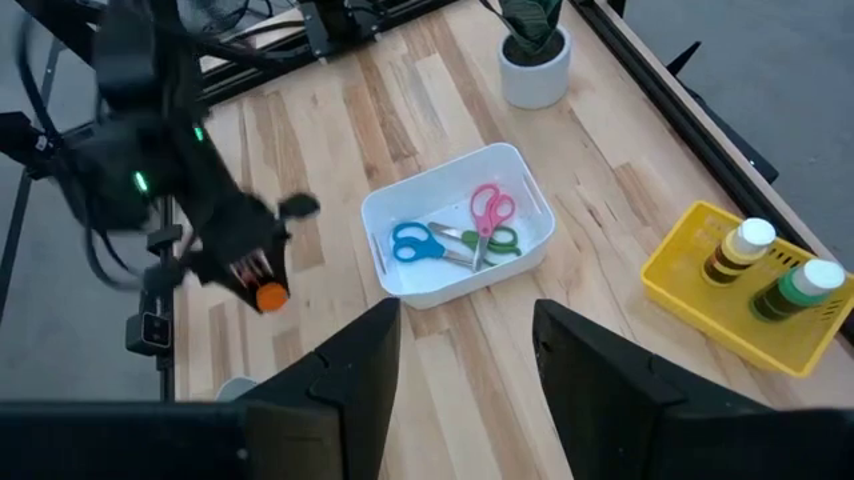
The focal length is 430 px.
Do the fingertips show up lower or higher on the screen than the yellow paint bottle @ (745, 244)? Lower
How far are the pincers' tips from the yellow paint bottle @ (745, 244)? About 15.3 inches
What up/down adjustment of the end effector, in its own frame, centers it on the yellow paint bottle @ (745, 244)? Down 3.2 inches
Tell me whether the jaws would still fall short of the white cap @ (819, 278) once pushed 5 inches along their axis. Yep
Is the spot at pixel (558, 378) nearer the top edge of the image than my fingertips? Nope
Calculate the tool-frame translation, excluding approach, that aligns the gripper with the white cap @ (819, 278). Right 12.3 inches, down 3.8 inches
